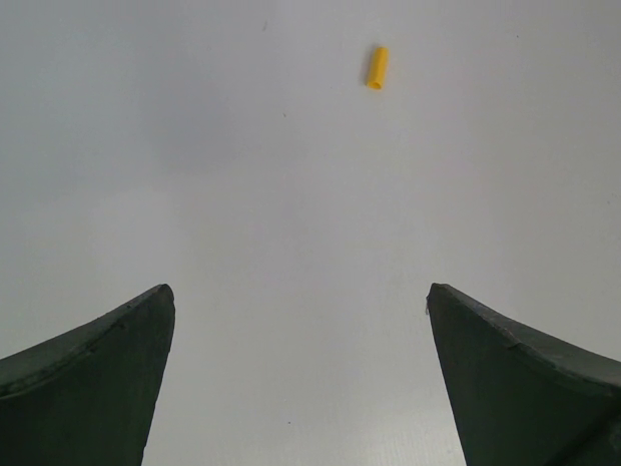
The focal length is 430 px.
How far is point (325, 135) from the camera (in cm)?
33.8
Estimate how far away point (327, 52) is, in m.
0.343
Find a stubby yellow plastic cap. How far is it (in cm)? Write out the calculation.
Position in the image: (377, 67)
Endpoints: (373, 88), (382, 47)
Apparent size = √((382 − 373)² + (88 − 47)²) = 42 px
True size ≈ 3.4 cm
Depth = focal length × true size / apparent size = 430 × 3.4 / 42 = 34.8 cm
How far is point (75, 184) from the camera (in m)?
0.323
